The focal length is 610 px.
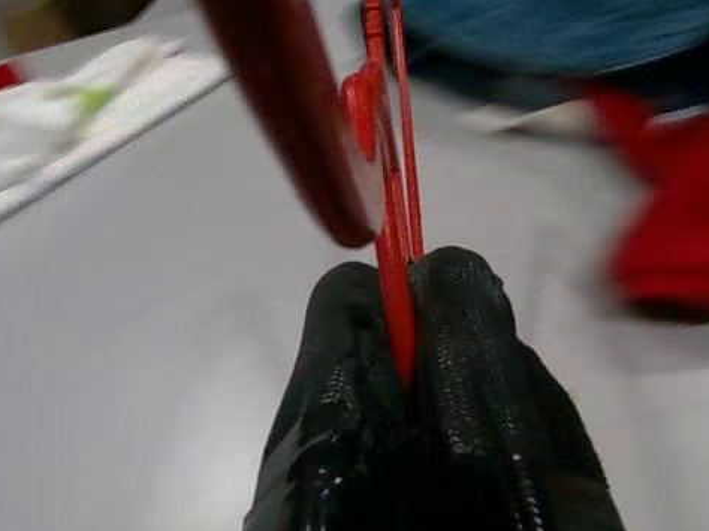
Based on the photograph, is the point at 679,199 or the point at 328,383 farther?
the point at 679,199

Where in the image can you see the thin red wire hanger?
[385,117]

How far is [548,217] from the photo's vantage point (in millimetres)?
224

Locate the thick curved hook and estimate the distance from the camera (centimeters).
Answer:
(261, 56), 5.0 centimeters

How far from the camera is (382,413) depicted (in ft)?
0.202

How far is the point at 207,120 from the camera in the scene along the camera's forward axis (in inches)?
14.10

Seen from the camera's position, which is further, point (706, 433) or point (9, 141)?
point (9, 141)

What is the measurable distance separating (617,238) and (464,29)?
0.166 metres

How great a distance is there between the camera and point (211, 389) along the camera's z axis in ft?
0.623

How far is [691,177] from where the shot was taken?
0.613 ft

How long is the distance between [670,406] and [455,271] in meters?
0.106

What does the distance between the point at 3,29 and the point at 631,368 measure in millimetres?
925

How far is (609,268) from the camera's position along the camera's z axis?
0.642 feet

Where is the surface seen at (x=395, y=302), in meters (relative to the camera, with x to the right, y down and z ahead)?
(0.005, 0.004, 0.073)

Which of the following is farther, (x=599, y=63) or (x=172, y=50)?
(x=172, y=50)

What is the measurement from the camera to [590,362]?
16.9 centimetres

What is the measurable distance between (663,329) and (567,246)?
1.83 inches

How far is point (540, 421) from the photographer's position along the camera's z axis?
6.0 cm

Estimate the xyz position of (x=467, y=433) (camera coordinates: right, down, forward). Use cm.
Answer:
(1.1, 1.6, 5.9)
